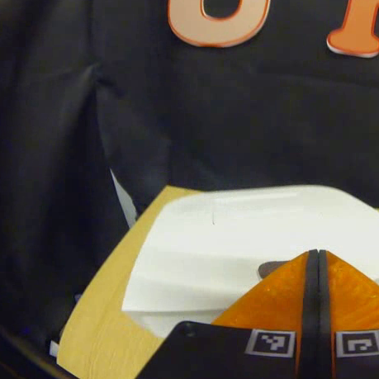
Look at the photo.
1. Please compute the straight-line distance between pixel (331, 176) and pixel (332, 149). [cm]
9 centimetres
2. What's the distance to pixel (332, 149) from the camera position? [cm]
54 centimetres
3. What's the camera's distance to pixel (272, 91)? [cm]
53 centimetres
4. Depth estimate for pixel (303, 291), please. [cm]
10 centimetres
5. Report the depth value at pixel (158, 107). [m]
0.77 metres
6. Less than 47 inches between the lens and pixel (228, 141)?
yep
